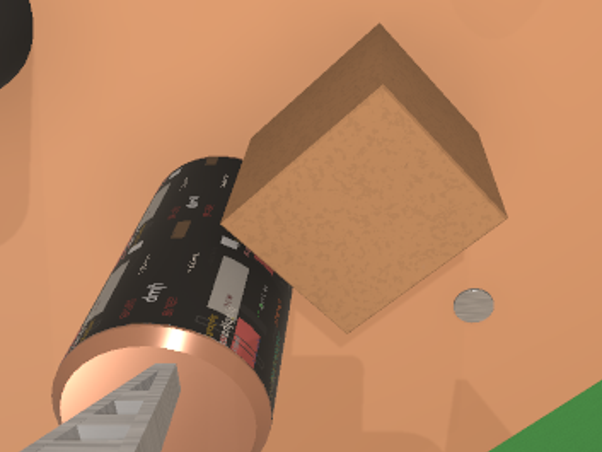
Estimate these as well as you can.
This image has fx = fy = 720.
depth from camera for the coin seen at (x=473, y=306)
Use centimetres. It's about 33.4 centimetres away.
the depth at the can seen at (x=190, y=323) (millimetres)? Estimated at 209 millimetres.
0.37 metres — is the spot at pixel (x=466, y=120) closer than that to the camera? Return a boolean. True
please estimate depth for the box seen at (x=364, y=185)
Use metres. About 0.227 metres.
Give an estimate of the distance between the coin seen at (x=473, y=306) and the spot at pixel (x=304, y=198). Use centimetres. My estimate is 13.8 centimetres.
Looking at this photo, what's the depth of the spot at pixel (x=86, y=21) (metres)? It's 0.284 metres away.
